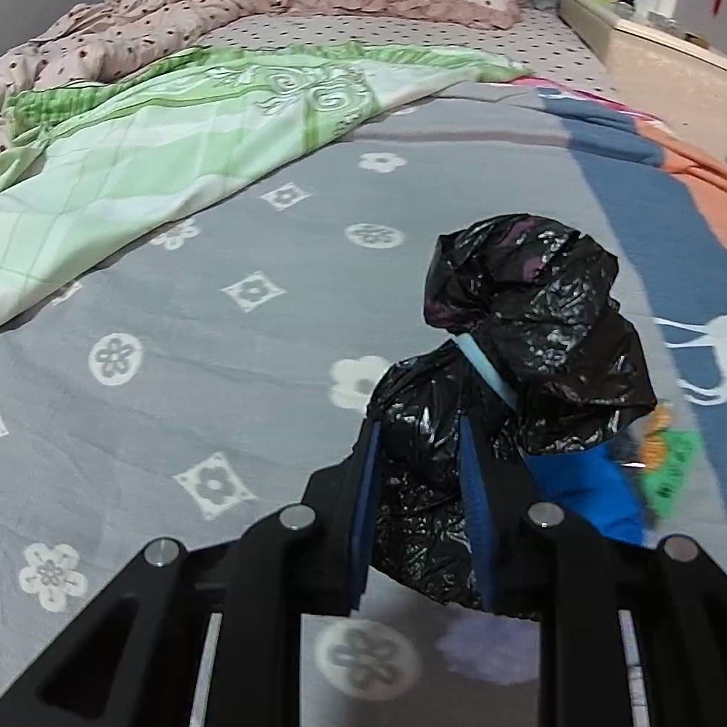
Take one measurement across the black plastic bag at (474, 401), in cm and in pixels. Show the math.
Real size ≈ 6.2 cm
Edge pixels: (392, 367), (587, 449)
Size in pixels = √((587 − 392)² + (449 − 367)²) = 212 px
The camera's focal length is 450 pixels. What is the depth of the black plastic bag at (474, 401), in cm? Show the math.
Depth = focal length × real size ÷ size in pixels = 450 × 6.2 ÷ 212 = 13.2 cm
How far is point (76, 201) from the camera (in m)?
0.369
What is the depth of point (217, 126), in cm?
48.0
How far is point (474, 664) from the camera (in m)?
0.168
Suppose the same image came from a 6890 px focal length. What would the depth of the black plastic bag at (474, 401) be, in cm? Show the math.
Depth = focal length × real size ÷ size in pixels = 6890 × 6.2 ÷ 212 = 201.5 cm
